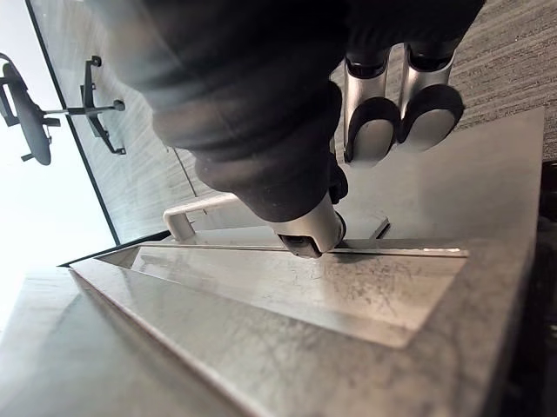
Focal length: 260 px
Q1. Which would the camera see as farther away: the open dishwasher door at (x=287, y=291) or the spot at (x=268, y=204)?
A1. the open dishwasher door at (x=287, y=291)

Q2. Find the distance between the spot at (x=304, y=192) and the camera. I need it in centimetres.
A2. 7.8 cm

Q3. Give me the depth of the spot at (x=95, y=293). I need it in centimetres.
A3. 15.6 cm

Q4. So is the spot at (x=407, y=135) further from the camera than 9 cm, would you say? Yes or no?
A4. yes

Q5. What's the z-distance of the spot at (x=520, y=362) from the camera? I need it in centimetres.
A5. 5.5 cm

